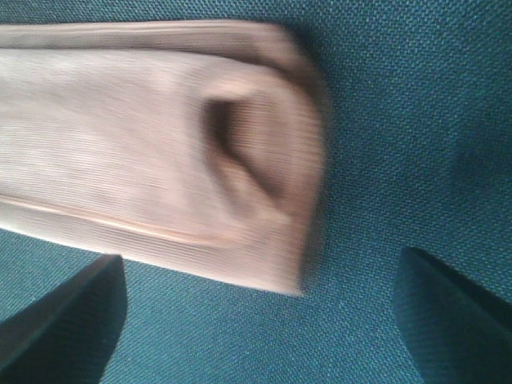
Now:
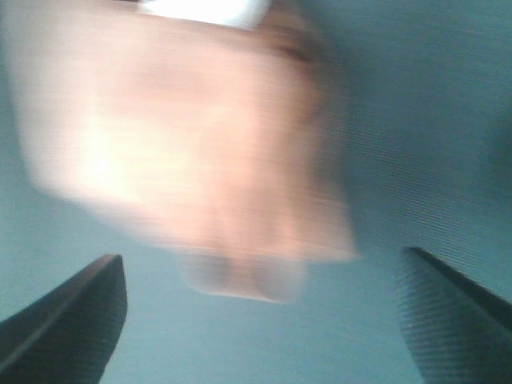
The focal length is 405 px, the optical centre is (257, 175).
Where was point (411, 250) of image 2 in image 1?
on the gripper
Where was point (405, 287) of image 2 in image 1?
on the gripper
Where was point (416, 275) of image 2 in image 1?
on the gripper
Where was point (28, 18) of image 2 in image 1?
out of view
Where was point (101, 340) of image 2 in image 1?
on the gripper
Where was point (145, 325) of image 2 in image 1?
out of view
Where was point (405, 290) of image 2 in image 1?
on the gripper
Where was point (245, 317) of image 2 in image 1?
hidden
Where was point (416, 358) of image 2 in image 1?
on the gripper
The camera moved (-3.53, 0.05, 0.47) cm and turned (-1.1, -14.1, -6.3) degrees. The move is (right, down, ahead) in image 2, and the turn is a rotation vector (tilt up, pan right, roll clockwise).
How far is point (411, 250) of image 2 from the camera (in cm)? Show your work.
Match in image 1: it moves with the camera, so can't triangulate
Depth ≈ 11.6 cm
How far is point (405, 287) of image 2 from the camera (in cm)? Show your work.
Match in image 1: it moves with the camera, so can't triangulate
Depth ≈ 11.3 cm
